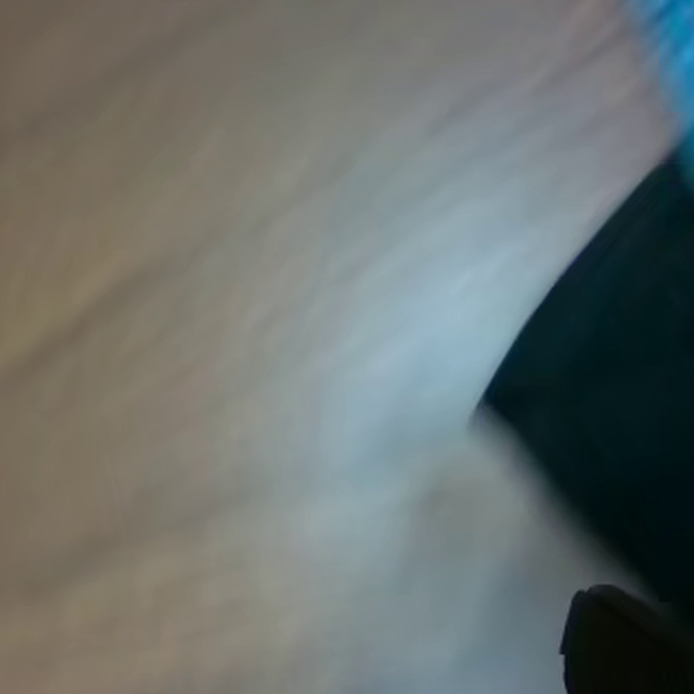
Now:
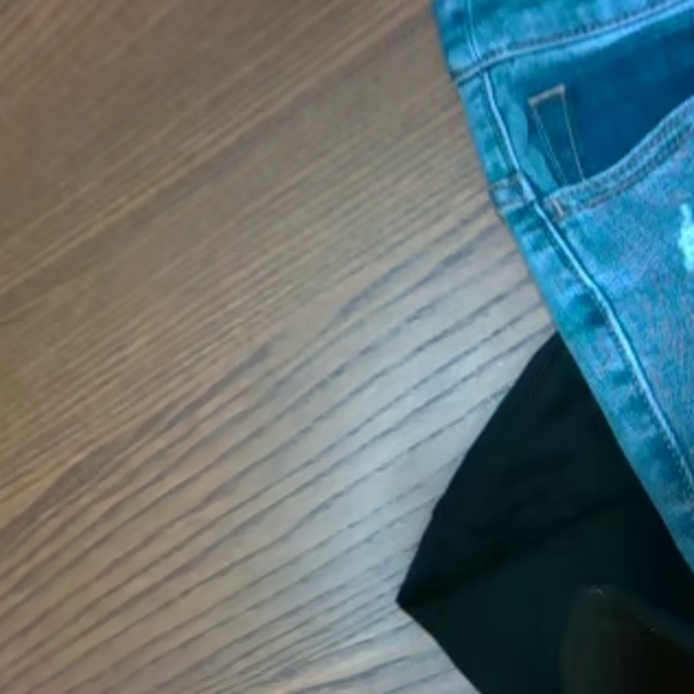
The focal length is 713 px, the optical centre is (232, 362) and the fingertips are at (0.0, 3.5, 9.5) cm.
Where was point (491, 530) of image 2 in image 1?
[587, 346]
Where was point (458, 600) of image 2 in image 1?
[541, 415]
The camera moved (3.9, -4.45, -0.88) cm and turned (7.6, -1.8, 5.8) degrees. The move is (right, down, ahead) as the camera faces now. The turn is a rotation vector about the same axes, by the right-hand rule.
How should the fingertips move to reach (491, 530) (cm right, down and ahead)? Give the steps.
Same point in image 1: (587, 346)
Lens distortion: small
With the camera's turn undone = (587, 346) rotated by (-7.6, 1.8, -5.8) degrees = (618, 403)
Parallax in x = 618 - 491 = 127 px
Pixels from centre = 618 - 232 = 386 px
Depth = (focal length * move right - pixels from centre * move ahead) / parallax = (713 * 3.9 - 386 * (-0.88)) / 127 = (2780.7 - (-339.68)) / 127 = 3120.38 / 127 = 24.6 cm
Right of the camera = (x - centre x) * depth / focal length = (491 - 232) * 24.6 / 713 = 8.9 cm
Down from the camera = (y - centre y) * depth / focal length = (530 - 362) * 24.6 / 713 = 5.8 cm
Offset = (right, down, depth) - fingertips = (8.9, 5.8, 24.6) - (0.0, 3.5, 9.5) = (8.9, 2.3, 15.1) cm
Between the fingers? no
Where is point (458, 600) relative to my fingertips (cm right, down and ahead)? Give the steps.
Same point in image 1: (541, 415)
Lens distortion: small
With the camera's turn undone = (541, 415) rotated by (-7.6, 1.8, -5.8) degrees = (582, 479)
Parallax in x = 582 - 458 = 124 px
Pixels from centre = 582 - 232 = 350 px
Depth = (focal length * move right - pixels from centre * move ahead) / parallax = (713 * 3.9 - 350 * (-0.88)) / 124 = (2780.7 - (-308)) / 124 = 3088.7 / 124 = 24.9 cm
Right of the camera = (x - centre x) * depth / focal length = (458 - 232) * 24.9 / 713 = 7.9 cm
Down from the camera = (y - centre y) * depth / focal length = (600 - 362) * 24.9 / 713 = 8.3 cm
Offset = (right, down, depth) - fingertips = (7.9, 8.3, 24.9) - (0.0, 3.5, 9.5) = (7.9, 4.8, 15.4) cm
Between the fingers? no
